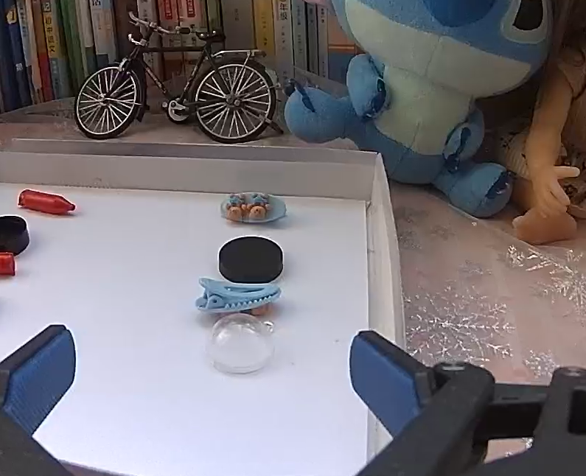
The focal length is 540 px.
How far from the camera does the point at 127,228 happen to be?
312 mm

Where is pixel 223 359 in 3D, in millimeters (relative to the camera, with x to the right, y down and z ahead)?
(-29, 52, 230)

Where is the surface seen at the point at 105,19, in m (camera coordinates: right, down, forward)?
(-0.162, -0.192, 0.437)

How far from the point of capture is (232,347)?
0.771ft

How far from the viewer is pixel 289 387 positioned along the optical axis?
223 millimetres

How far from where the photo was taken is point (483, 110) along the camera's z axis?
1.141 feet

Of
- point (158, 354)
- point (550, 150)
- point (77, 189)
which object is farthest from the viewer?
point (77, 189)

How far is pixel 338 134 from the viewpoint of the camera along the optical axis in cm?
33.9

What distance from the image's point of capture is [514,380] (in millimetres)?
225

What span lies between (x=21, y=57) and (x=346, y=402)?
1.359 feet

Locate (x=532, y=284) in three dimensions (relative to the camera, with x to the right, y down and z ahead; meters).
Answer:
(0.130, 0.026, 0.276)

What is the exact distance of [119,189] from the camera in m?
0.35

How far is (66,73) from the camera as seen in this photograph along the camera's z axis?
0.46 meters

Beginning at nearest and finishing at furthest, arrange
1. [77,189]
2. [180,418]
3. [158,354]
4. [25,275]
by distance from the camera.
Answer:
[180,418]
[158,354]
[25,275]
[77,189]

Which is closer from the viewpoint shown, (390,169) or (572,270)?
(572,270)

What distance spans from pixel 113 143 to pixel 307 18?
20.5cm

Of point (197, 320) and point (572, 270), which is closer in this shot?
point (197, 320)

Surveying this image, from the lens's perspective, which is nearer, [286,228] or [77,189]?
[286,228]

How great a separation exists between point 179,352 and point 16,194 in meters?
0.19

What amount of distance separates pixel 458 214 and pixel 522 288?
74mm

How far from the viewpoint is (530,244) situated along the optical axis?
30.4 cm
